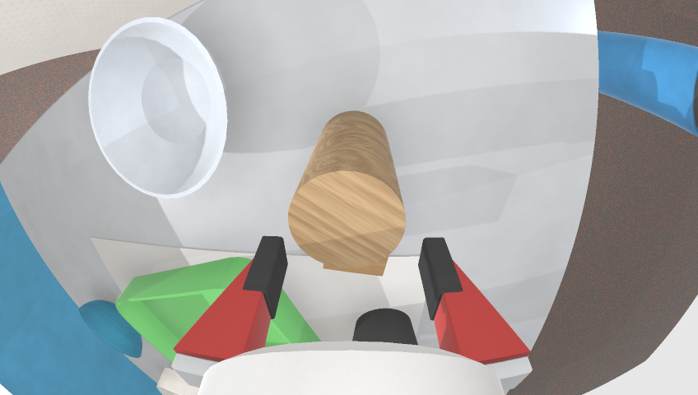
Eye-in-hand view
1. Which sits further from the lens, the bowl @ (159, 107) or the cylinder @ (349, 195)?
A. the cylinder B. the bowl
B.
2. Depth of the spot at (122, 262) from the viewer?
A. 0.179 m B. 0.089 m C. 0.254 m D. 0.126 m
C.
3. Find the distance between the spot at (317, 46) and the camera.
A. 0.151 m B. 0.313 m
A.
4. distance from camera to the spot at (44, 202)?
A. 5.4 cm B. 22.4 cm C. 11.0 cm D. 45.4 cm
B.
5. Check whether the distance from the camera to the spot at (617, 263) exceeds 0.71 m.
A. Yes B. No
A.
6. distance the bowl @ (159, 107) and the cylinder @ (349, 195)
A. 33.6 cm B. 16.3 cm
B.
